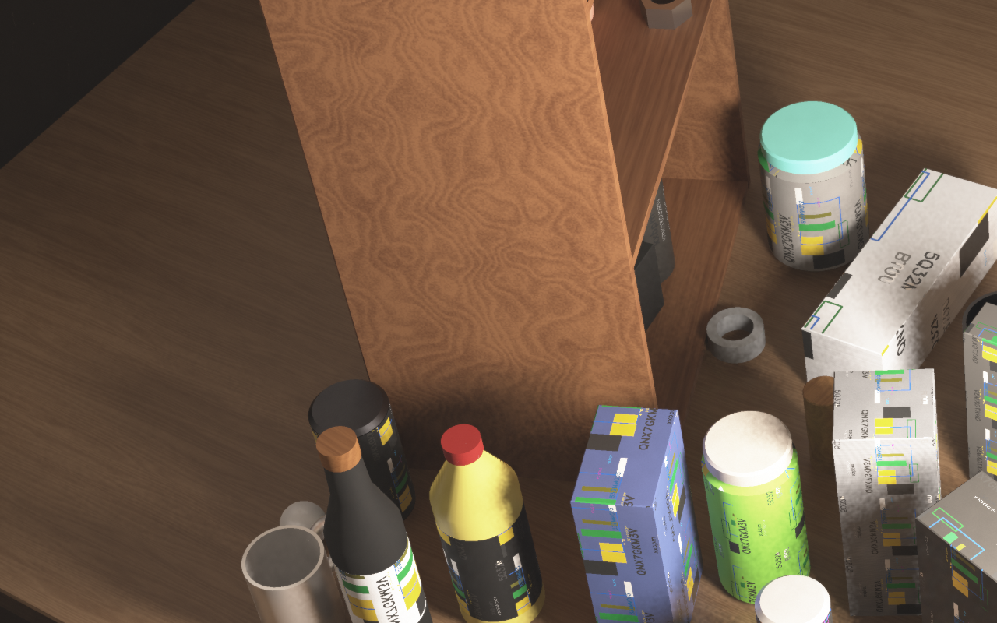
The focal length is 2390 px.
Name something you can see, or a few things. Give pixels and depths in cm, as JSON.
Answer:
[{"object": "cylinder", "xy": [819, 422], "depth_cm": 189.4}]

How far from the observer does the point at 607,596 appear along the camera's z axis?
178.7cm

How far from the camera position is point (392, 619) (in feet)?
5.99

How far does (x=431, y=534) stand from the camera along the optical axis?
1.96m

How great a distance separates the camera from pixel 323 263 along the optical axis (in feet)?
7.29

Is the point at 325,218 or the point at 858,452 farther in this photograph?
the point at 325,218

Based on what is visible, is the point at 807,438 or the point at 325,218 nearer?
the point at 325,218

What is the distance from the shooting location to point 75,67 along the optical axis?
2449 mm

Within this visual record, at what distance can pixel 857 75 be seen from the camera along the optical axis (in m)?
2.29

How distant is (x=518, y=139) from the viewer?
1717 mm

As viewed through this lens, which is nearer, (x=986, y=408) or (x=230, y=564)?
(x=986, y=408)

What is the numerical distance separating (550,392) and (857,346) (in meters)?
0.25

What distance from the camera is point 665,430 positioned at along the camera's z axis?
5.748 ft

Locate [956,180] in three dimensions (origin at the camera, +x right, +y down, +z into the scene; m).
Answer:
(0.394, -0.113, 2.057)

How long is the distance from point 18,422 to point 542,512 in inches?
19.82

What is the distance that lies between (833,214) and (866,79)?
0.28 m

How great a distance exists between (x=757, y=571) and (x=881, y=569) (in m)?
0.10

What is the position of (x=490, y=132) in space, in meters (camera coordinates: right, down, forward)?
(-0.006, -0.129, 1.720)
